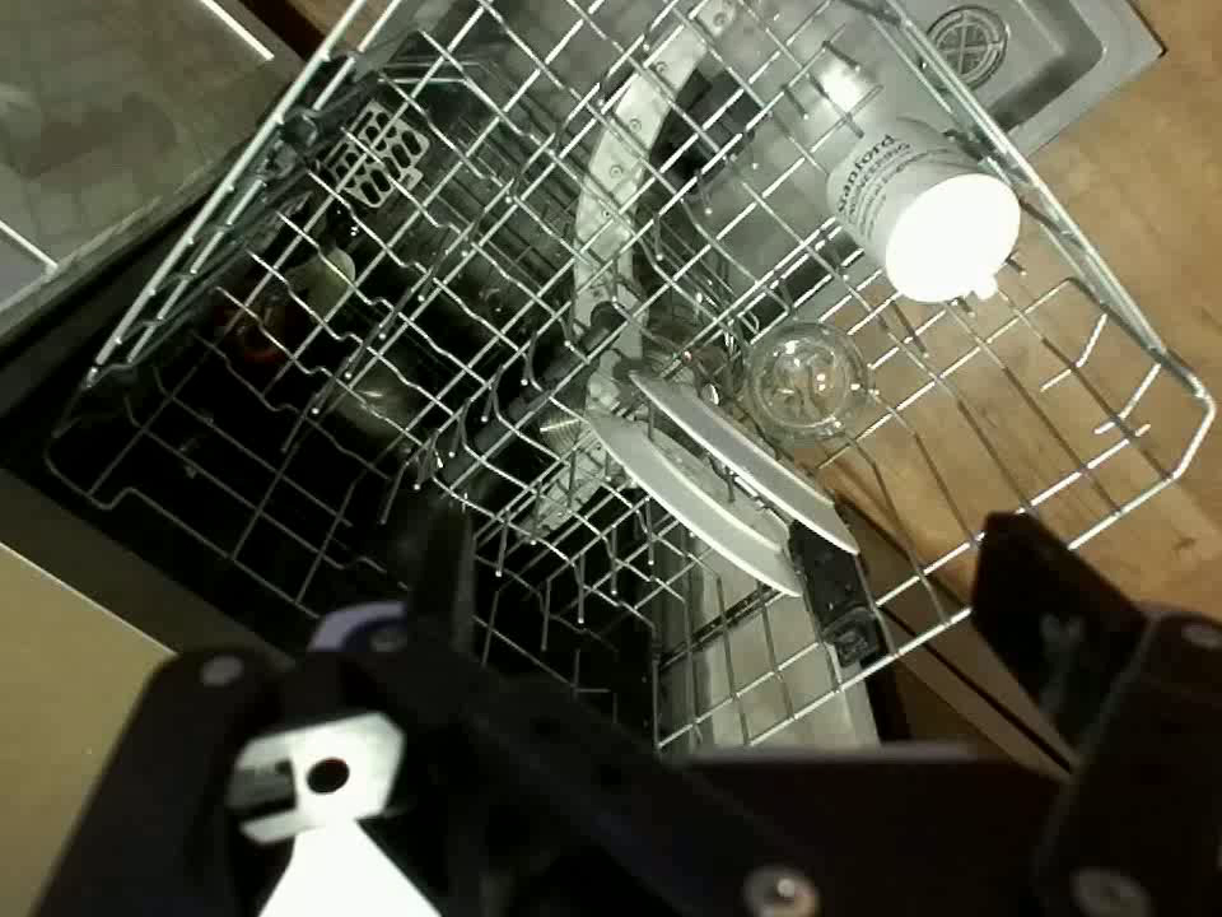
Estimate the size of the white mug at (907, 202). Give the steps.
True span: about 11.6 cm
Opposite edges: (847, 155), (996, 272)
Apparent span = sqrt((996 - 847)^2 + (272 - 155)^2) = 189 px
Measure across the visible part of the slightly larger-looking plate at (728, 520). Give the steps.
True span: about 17.5 cm
Opposite edges: (588, 415), (793, 569)
Apparent span = sqrt((793 - 588)^2 + (569 - 415)^2) = 256 px
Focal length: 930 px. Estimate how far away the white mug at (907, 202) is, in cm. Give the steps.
Distance = focal length * true span / apparent span = 930 * 11.6 / 189 = 57.1 cm
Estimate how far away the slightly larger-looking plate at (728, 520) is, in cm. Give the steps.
Distance = focal length * true span / apparent span = 930 * 17.5 / 256 = 63.6 cm
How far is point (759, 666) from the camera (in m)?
0.741
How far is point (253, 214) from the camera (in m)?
0.580
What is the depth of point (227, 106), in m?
0.902
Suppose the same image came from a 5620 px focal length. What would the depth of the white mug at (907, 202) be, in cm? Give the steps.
Distance = focal length * true span / apparent span = 5620 * 11.6 / 189 = 344.9 cm
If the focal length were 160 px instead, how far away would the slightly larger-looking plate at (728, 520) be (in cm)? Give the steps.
Distance = focal length * true span / apparent span = 160 * 17.5 / 256 = 10.9 cm
